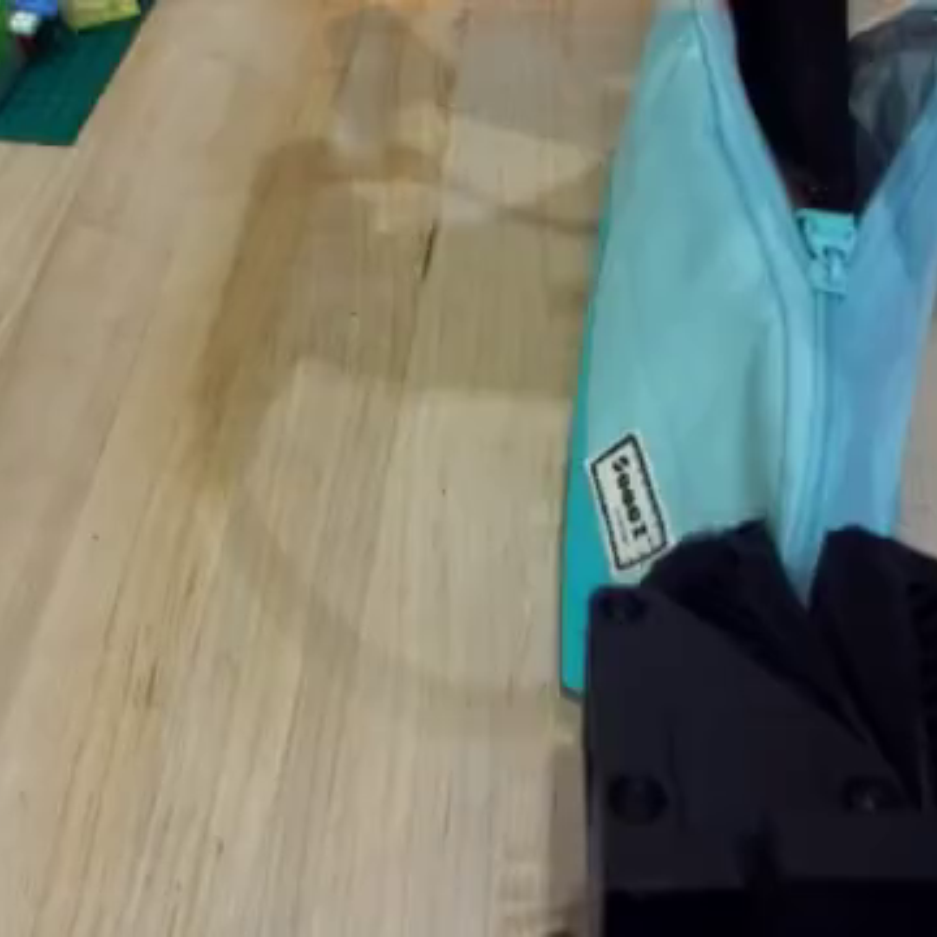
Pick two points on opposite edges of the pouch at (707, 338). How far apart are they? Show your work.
Actual span ~ 9.2 cm
Edges: (588, 321), (920, 370)
Span in pixels = sqrt((920 - 588)**2 + (370 - 321)**2) = 336 px
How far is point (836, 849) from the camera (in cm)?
8.8
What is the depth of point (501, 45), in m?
0.41
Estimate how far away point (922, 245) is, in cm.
23.7
